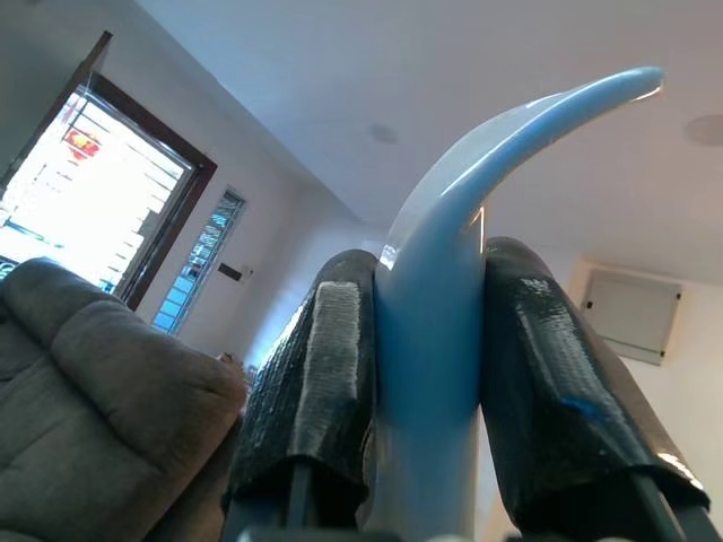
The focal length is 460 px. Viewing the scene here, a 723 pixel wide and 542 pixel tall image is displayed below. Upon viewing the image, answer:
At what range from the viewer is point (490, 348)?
75mm

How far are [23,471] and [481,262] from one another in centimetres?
110.2

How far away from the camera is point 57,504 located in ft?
2.642

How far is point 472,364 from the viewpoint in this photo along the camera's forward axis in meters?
0.078

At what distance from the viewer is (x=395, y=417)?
0.080 m

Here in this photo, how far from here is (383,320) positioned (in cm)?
7.8

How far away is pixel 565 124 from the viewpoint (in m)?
0.067

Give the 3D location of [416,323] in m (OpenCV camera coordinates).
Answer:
(0.009, 0.010, 0.076)

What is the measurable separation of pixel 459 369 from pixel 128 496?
0.934 metres

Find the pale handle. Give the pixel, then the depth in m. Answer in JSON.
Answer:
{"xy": [435, 340], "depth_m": 0.076}

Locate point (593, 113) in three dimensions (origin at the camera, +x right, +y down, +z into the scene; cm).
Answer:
(3.4, -2.2, 6.8)

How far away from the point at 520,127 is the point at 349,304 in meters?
0.037

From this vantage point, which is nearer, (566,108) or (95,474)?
(566,108)

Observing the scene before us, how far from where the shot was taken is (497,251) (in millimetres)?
81

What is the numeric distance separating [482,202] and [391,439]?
44 millimetres

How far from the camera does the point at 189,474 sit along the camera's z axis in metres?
0.848

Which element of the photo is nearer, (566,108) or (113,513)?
(566,108)
